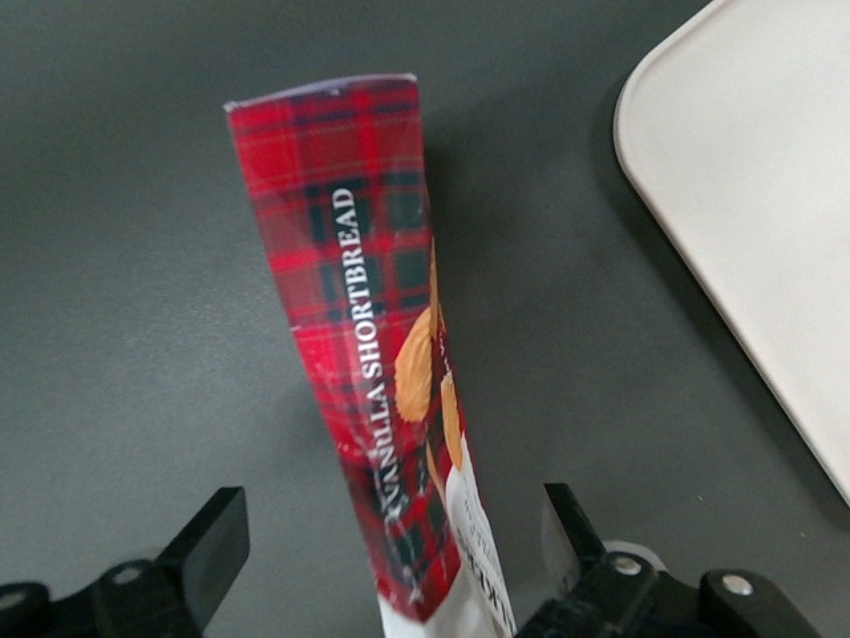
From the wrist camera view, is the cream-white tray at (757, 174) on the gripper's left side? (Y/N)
N
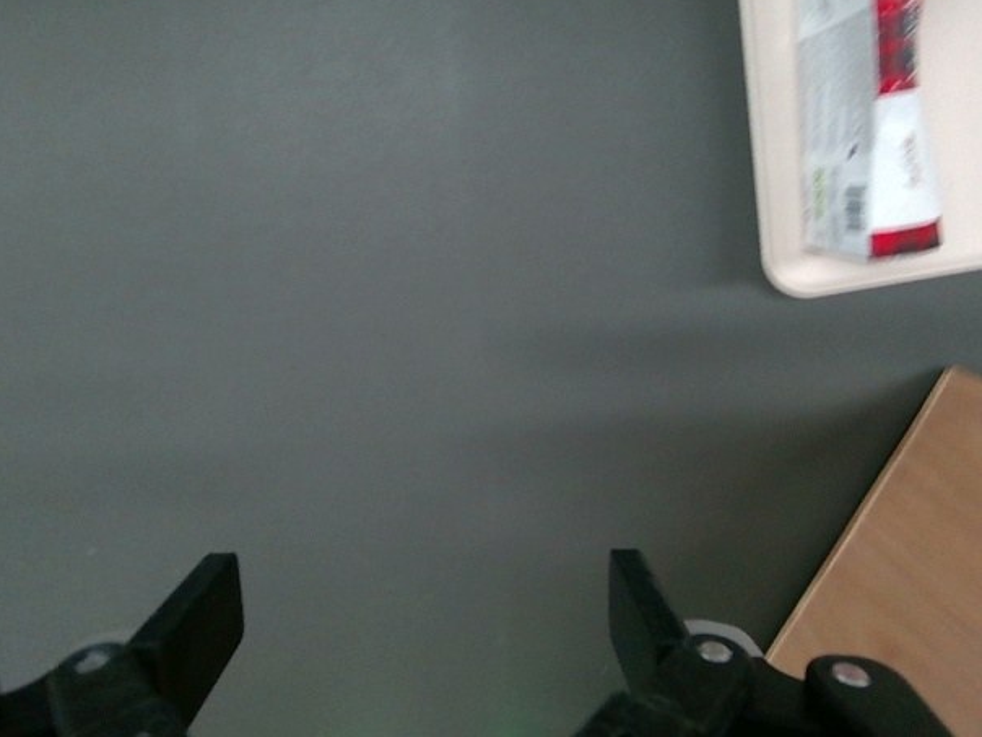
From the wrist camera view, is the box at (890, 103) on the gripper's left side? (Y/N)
N
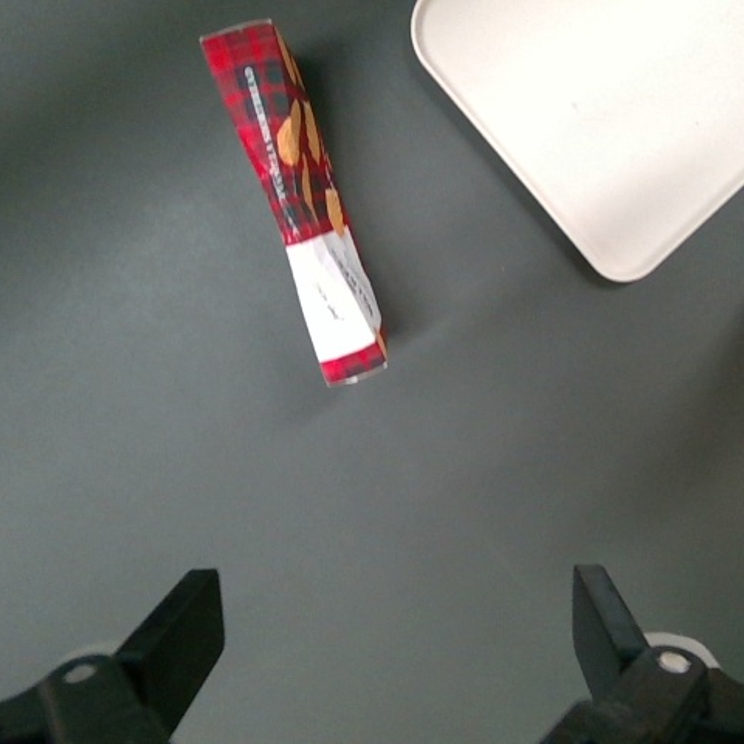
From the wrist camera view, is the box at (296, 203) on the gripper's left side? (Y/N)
Y
